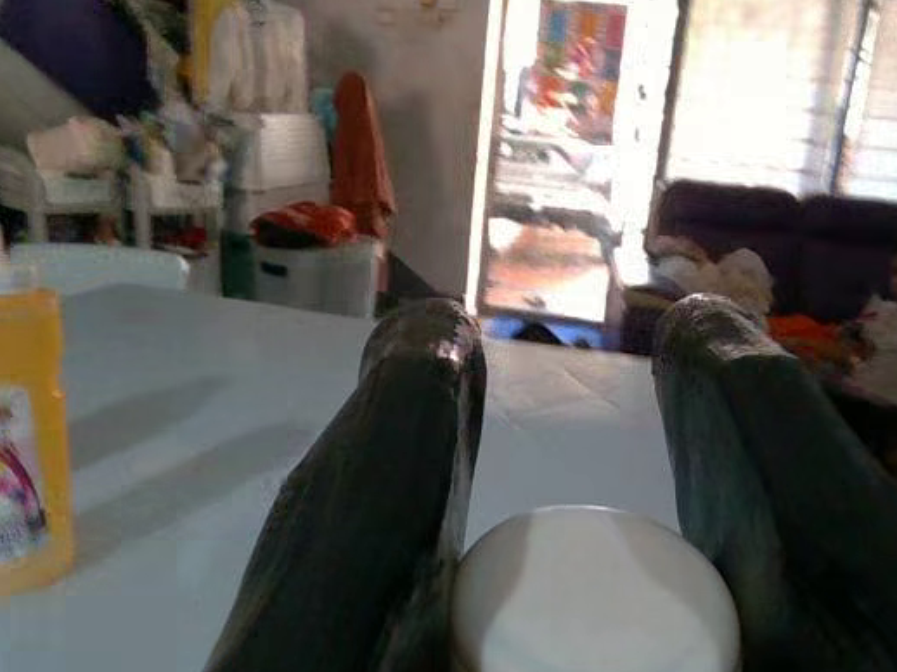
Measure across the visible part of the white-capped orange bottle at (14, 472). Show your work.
Real size ≈ 16.1 cm
Opposite edges: (14, 267), (14, 591)
Apparent size = 591 - 267 = 324 px
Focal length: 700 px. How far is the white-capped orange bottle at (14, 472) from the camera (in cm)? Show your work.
Depth = focal length × real size / apparent size = 700 × 16.1 / 324 = 34.8 cm
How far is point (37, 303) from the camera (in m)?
0.330
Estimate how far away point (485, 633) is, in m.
0.062
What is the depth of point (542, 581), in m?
0.066
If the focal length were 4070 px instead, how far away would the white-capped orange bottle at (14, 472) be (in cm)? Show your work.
Depth = focal length × real size / apparent size = 4070 × 16.1 / 324 = 202.2 cm
